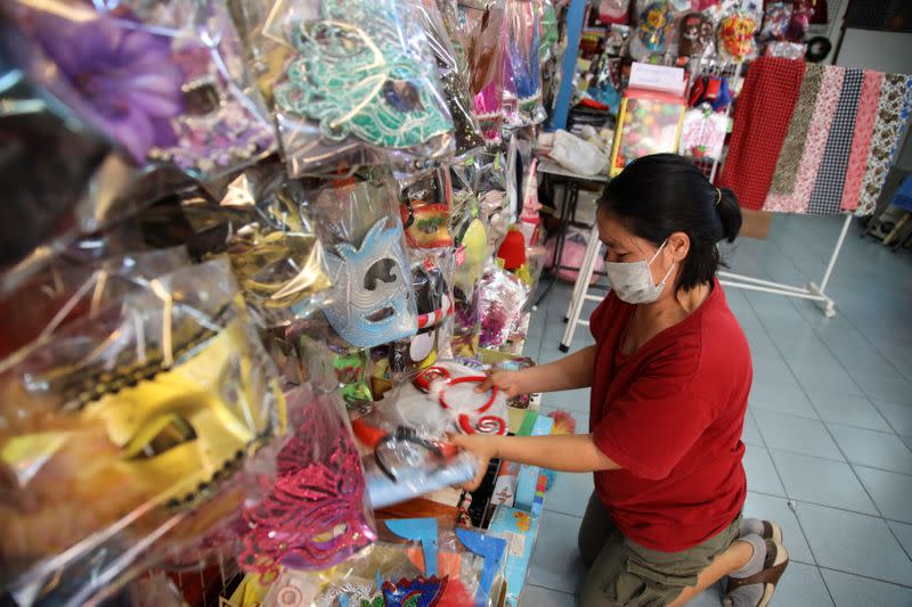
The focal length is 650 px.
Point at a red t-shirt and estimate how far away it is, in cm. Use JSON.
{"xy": [672, 423], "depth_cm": 105.9}
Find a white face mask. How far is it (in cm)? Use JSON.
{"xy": [635, 280], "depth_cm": 115.5}
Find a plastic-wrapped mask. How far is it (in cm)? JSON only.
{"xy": [372, 289], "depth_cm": 79.3}
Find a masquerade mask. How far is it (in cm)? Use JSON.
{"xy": [311, 498], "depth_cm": 70.3}
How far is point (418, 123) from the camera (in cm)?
62.4
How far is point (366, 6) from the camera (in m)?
0.625
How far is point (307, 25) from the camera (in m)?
0.597
